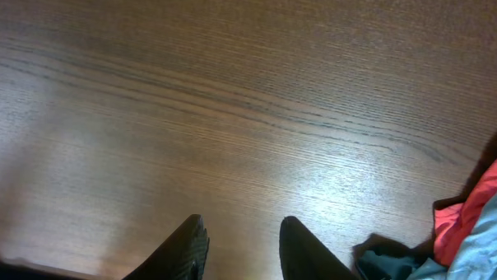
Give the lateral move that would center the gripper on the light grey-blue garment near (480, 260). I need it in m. 0.235 metres right
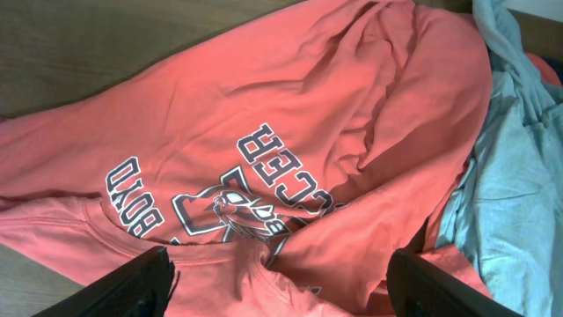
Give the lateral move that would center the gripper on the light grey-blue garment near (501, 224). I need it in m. 0.262 metres right
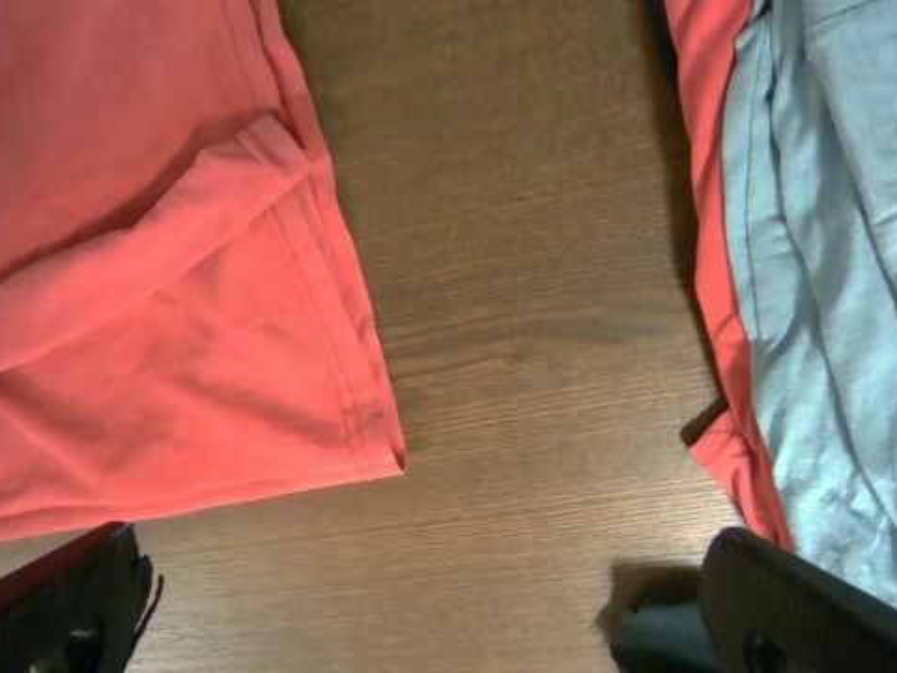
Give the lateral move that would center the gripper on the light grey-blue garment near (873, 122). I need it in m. 0.149 metres right
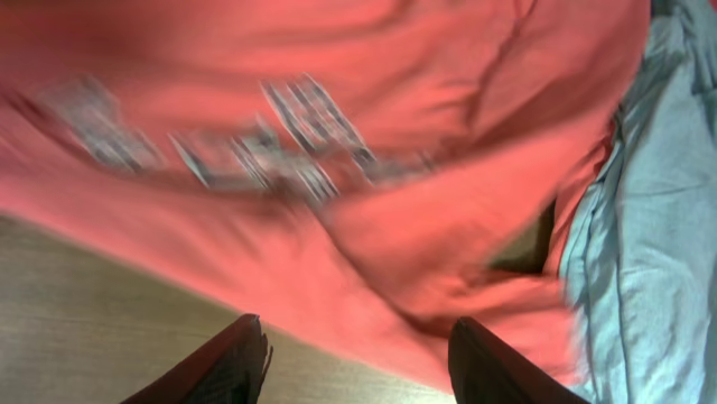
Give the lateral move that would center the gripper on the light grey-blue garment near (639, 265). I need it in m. 0.251 metres right
